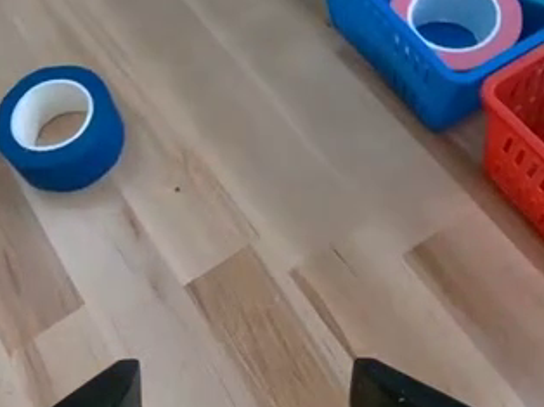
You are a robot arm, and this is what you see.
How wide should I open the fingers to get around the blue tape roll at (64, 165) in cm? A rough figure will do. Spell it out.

Seven centimetres.

